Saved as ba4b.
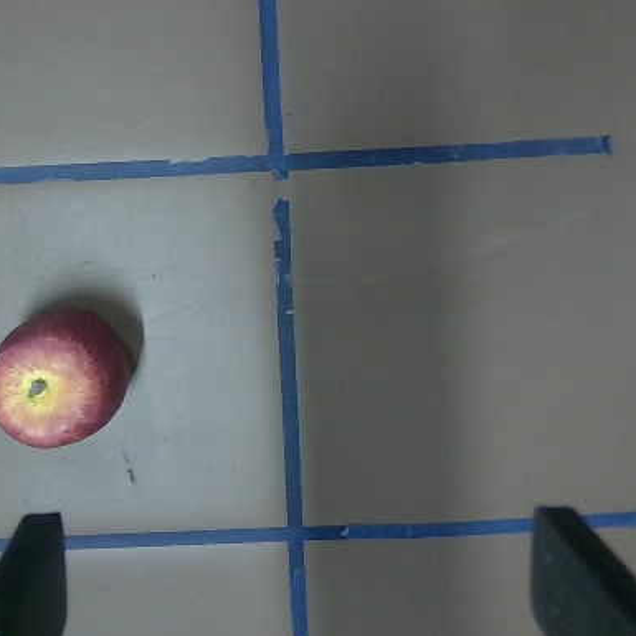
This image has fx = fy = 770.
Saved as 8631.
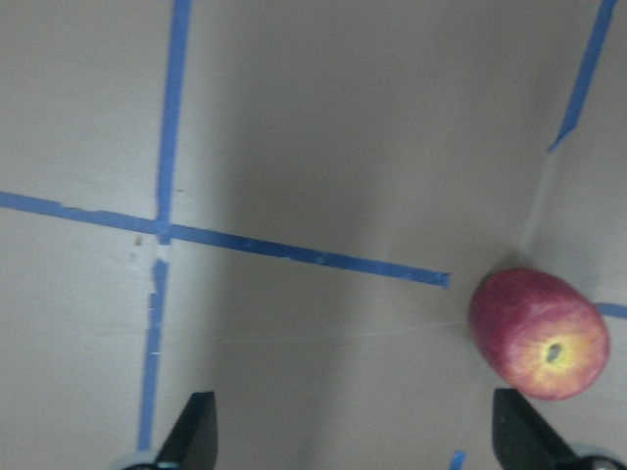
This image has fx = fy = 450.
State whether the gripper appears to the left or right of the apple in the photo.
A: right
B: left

B

